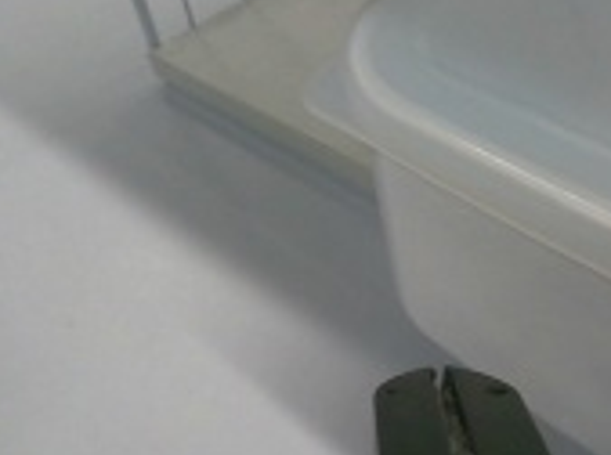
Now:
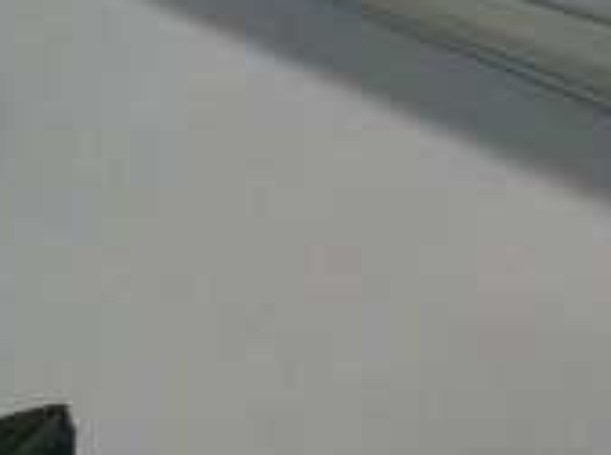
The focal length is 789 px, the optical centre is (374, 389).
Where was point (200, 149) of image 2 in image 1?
out of view
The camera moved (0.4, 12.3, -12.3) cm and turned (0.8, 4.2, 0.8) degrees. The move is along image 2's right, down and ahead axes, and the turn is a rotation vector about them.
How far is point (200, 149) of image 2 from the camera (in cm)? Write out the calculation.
Same point in image 1: out of view, so can't triangulate
Depth ≈ 29.2 cm
